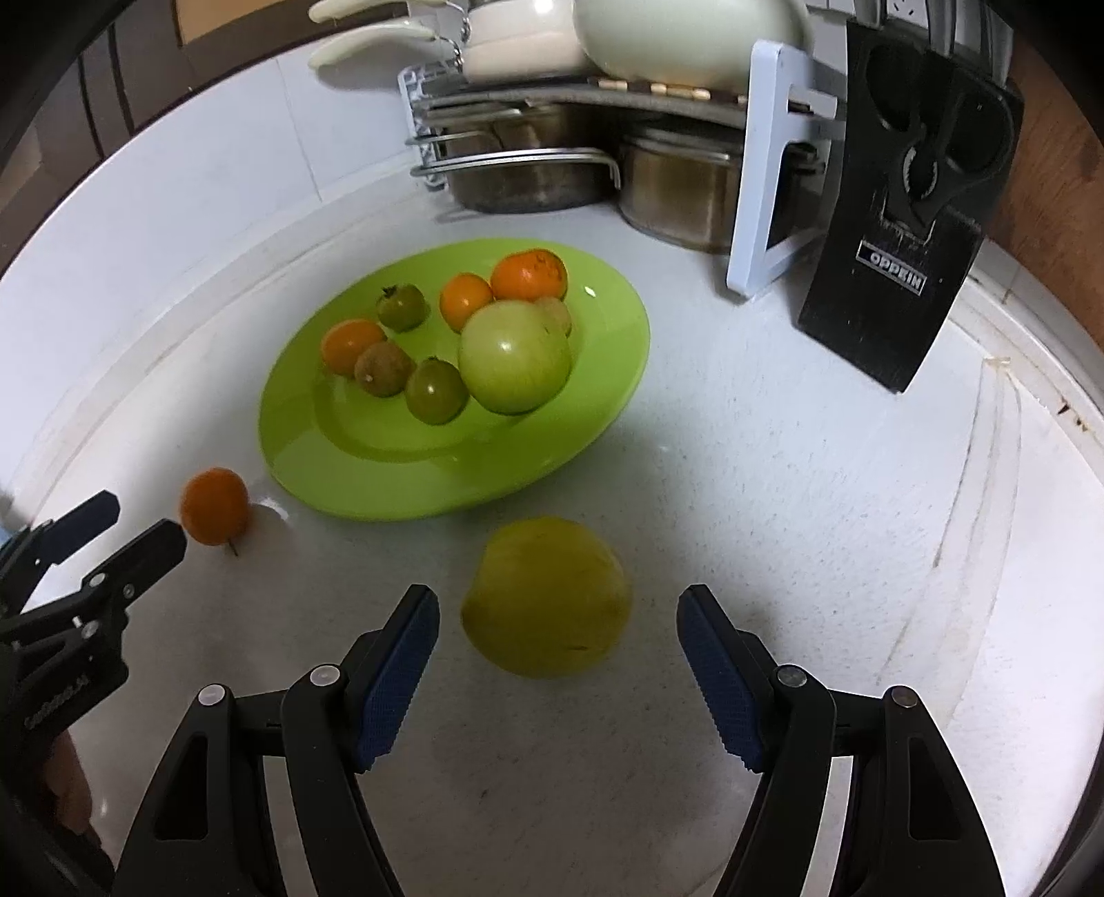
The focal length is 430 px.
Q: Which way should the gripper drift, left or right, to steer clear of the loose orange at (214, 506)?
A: right
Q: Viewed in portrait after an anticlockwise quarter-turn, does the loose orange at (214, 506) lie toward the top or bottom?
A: bottom
